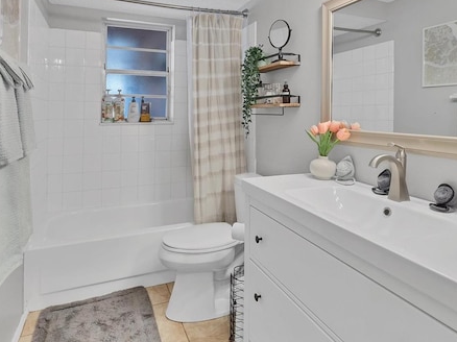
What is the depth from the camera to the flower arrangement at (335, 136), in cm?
159.6
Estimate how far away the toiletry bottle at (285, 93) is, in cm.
201.2
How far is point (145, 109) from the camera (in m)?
3.02
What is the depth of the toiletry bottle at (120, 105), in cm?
295.2
